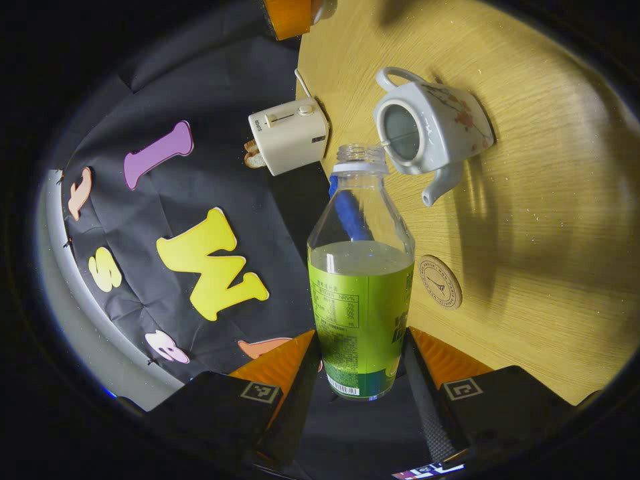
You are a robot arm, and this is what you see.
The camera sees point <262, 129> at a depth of 0.359 m.
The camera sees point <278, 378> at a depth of 0.079 m.
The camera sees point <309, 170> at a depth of 0.610 m.
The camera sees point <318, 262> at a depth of 0.102 m.
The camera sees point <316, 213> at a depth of 0.617 m.
